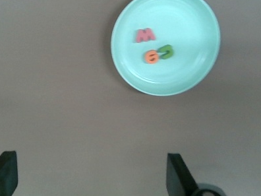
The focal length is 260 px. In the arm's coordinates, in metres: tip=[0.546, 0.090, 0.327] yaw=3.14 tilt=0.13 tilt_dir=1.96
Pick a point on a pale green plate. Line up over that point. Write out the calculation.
Pale green plate: at (188, 18)
Where the gripper would land: (94, 56)
Gap right in the picture ≈ 0.176 m
Gap up in the picture ≈ 0.067 m
Picture right, in the arm's axes = (cos(yaw), sin(yaw)) = (cos(3.14), sin(3.14)) = (-1.000, 0.002)
Picture up, in the arm's axes = (-sin(yaw), cos(yaw)) = (-0.002, -1.000)
Move = gap right × picture right + gap up × picture up = 0.176 × (-1.000, 0.002) + 0.067 × (-0.002, -1.000) = (-0.176, -0.067) m
Goal = tip + move = (0.546, 0.090) + (-0.176, -0.067) = (0.370, 0.023) m
Distance to move = √((-0.176)² + (-0.067)²) = 0.188 m
Lined up to begin with (within 0.02 m)? 0.188 ≥ 0.02, so no
